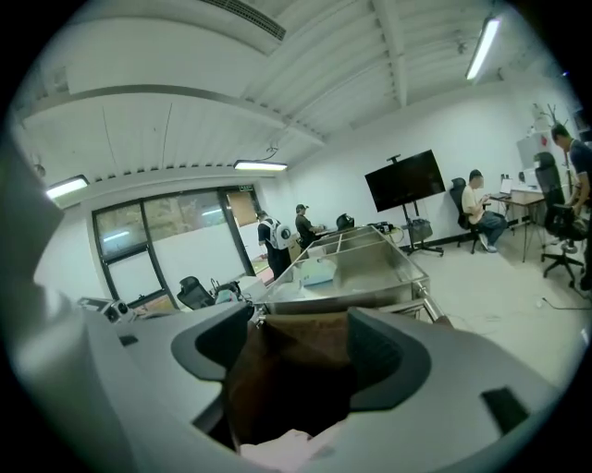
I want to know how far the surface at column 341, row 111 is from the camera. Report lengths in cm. 195.0 centimetres
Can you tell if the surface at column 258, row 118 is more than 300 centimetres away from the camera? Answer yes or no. No
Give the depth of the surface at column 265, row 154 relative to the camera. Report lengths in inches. 110.2 inches
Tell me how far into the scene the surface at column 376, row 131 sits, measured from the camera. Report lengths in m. 2.160 metres
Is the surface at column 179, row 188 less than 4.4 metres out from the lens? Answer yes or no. Yes
